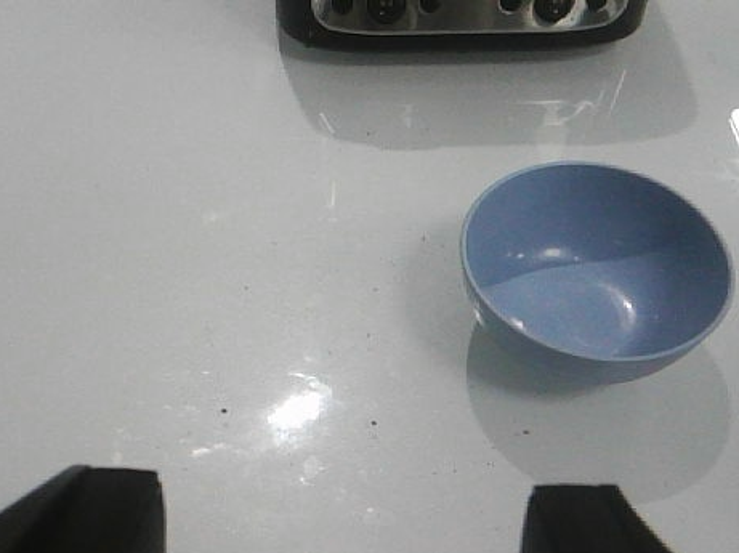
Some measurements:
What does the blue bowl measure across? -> 0.134 meters
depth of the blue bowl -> 0.451 meters
